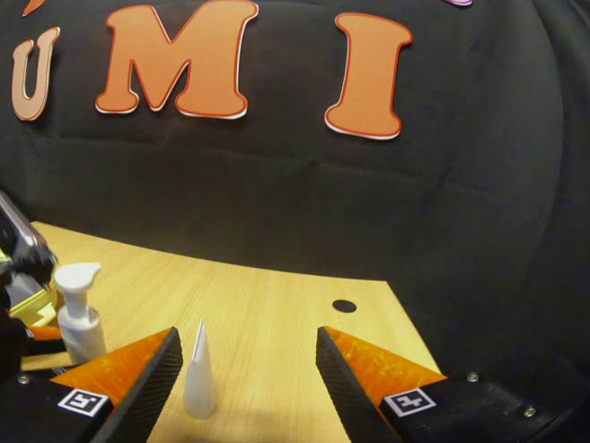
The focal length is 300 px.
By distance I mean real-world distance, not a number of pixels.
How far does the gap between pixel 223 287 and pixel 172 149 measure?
33.4 cm

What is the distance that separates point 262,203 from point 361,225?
0.702 ft

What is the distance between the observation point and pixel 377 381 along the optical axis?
0.09 meters

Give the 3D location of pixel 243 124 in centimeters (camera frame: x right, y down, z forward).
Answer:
(-9.1, -20.4, 49.7)

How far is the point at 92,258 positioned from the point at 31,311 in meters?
0.29

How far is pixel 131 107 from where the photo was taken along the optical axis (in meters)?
0.47

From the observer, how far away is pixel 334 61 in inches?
17.48

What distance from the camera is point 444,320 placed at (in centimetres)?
70.5

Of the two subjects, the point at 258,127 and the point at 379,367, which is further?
the point at 258,127

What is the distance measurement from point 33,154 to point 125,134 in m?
0.33

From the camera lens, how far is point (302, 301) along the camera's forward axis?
56.0 centimetres

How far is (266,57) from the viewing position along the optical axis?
43.9 centimetres

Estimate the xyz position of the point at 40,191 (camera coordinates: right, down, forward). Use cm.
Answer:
(-69.2, -8.4, 55.5)

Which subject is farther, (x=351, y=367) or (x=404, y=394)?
(x=351, y=367)

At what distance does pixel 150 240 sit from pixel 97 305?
0.828 feet

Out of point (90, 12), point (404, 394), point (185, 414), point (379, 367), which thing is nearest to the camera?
point (404, 394)

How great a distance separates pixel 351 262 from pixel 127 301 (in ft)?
1.57

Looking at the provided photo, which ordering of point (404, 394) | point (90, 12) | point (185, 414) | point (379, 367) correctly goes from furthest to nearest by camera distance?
1. point (90, 12)
2. point (185, 414)
3. point (379, 367)
4. point (404, 394)

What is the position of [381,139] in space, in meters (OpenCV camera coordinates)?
(0.169, -0.172, 0.512)

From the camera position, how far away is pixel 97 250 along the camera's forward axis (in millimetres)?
580

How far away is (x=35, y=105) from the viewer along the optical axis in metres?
0.44

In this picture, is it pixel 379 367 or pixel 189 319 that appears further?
pixel 189 319

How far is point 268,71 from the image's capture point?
0.45 meters
